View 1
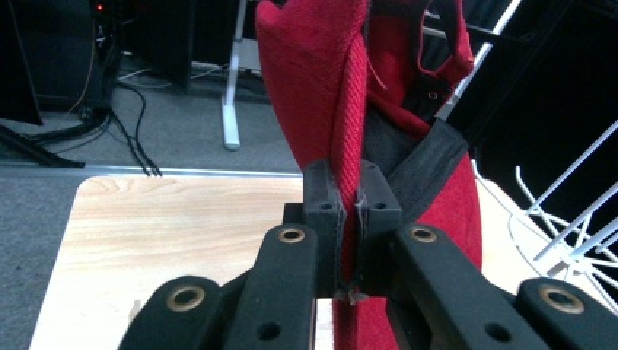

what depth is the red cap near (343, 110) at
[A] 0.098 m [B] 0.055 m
A
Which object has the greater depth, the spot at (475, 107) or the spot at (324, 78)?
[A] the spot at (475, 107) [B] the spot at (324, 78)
A
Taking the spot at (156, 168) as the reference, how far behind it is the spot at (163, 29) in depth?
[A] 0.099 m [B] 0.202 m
B
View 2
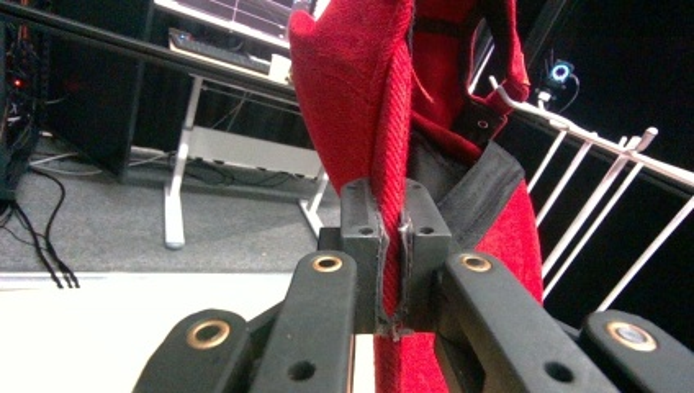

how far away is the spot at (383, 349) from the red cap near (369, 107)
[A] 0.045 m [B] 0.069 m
B
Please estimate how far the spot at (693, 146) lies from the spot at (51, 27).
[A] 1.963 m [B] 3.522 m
A
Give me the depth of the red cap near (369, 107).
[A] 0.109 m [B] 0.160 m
A
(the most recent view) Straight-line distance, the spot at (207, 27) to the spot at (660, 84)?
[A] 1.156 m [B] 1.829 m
B
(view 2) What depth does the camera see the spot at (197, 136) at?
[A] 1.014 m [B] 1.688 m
B
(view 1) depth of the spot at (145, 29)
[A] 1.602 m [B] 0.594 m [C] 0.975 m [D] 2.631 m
A
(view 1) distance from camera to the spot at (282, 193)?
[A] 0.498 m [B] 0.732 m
A
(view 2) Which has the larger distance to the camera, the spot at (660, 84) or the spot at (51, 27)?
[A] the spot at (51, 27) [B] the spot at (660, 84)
B
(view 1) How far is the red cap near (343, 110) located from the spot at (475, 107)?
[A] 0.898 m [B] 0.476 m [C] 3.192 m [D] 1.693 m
D
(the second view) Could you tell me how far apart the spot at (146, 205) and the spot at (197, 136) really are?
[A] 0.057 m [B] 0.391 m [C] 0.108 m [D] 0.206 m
B
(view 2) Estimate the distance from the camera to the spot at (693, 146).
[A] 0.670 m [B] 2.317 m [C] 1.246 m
C
